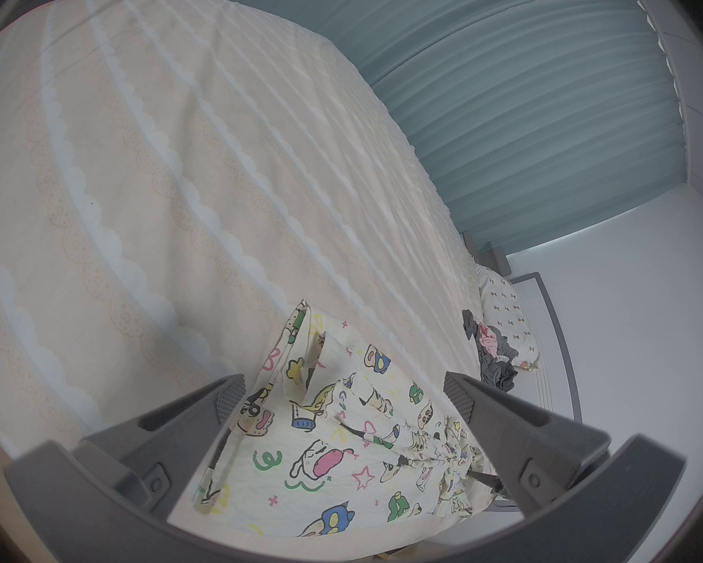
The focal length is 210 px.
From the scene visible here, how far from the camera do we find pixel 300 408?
0.466 ft

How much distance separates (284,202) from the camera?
8.46 inches

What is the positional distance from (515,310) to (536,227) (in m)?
0.822

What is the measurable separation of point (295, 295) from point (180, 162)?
15.8 centimetres

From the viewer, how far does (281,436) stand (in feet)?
0.408

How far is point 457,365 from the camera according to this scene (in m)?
0.517

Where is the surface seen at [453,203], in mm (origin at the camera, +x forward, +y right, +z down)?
(1451, 769, -580)

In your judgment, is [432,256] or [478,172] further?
[478,172]

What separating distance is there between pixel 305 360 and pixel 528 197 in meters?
1.865

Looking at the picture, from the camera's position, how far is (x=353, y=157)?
381 millimetres

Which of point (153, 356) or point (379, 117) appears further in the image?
point (379, 117)

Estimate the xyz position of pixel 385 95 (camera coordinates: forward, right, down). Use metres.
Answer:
(1.028, 0.221, -1.142)

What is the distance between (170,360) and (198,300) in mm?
44

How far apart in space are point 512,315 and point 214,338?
1.462 meters

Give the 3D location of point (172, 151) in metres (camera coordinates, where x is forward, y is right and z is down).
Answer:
(0.124, -0.150, -0.109)

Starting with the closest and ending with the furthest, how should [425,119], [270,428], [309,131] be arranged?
[270,428] < [309,131] < [425,119]

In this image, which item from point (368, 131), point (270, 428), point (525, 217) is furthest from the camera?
point (525, 217)

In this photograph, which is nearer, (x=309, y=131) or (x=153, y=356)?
(x=153, y=356)

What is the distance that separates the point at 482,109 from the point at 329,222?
4.710 ft

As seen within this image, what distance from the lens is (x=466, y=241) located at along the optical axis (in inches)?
64.22

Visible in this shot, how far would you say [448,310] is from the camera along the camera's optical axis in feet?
1.855

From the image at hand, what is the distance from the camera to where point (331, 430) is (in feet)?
0.505

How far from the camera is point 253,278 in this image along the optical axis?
0.166m
